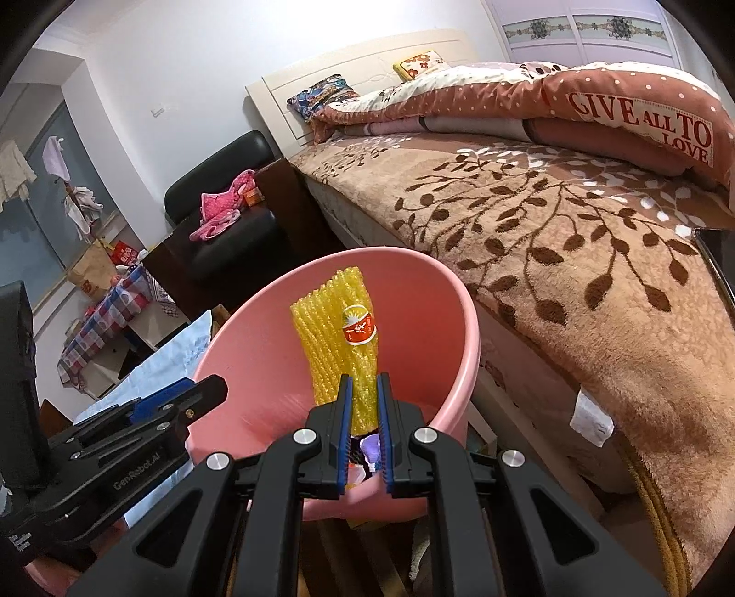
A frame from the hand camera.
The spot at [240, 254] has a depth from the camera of 1.26 meters.
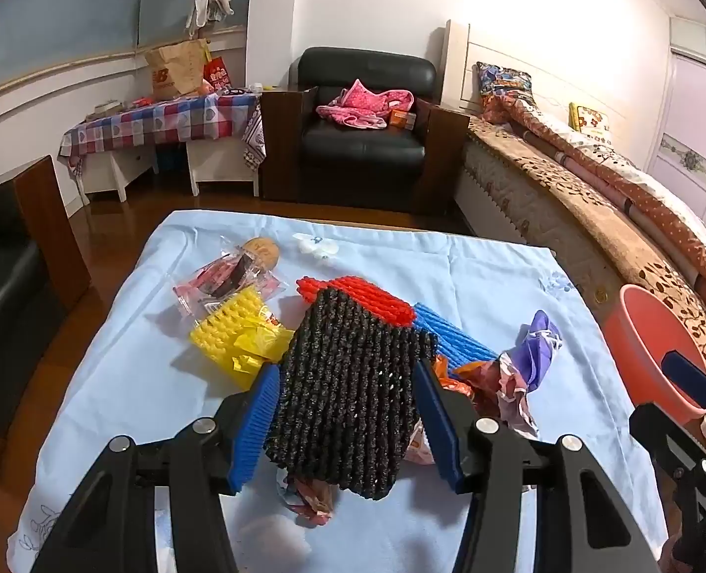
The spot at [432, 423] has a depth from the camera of 0.09 meters.
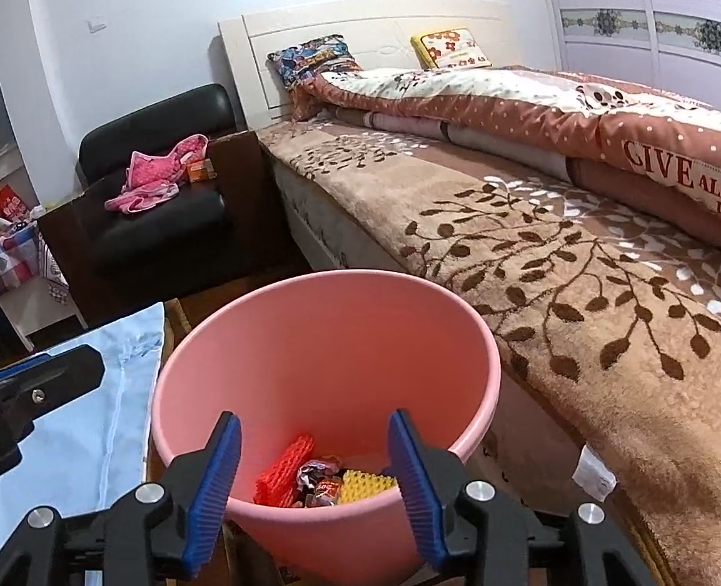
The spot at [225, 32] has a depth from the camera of 1.48 meters.
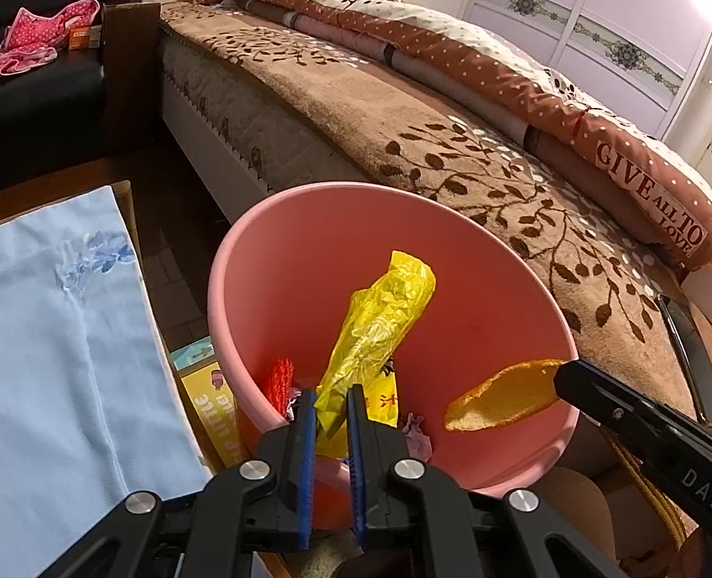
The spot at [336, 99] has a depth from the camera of 0.46 meters.
